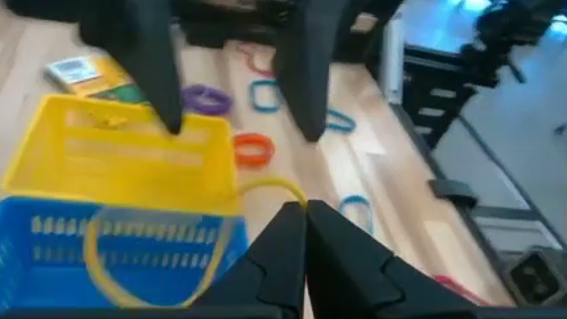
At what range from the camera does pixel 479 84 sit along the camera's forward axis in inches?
30.64

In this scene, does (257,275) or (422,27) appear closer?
(257,275)

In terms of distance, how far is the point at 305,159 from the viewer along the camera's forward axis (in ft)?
1.529

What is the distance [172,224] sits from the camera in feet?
0.951

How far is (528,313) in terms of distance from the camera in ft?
0.120

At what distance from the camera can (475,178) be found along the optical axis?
2.196m

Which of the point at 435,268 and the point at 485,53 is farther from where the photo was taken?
the point at 485,53

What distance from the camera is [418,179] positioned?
19.86 inches

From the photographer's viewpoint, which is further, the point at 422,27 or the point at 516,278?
the point at 422,27

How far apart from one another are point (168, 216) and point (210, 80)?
0.278 m

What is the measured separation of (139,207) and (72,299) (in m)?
0.075

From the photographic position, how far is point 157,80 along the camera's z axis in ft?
0.468

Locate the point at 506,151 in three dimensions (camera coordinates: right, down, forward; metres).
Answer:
(1.297, -0.048, 2.526)

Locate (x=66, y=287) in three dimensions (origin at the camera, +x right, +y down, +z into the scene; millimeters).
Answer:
(-144, 85, 280)

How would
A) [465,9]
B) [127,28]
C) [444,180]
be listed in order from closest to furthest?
1. [127,28]
2. [444,180]
3. [465,9]

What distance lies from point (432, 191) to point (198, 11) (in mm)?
378

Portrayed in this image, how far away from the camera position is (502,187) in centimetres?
221.1

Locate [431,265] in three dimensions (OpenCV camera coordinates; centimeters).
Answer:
(13.7, 9.8, 40.5)

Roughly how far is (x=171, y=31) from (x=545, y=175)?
2.749 m

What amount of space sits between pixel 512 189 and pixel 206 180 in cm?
221.7

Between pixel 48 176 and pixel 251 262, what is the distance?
0.311m

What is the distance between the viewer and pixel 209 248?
0.308 meters

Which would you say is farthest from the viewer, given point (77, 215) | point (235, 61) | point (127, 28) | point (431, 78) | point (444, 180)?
point (431, 78)
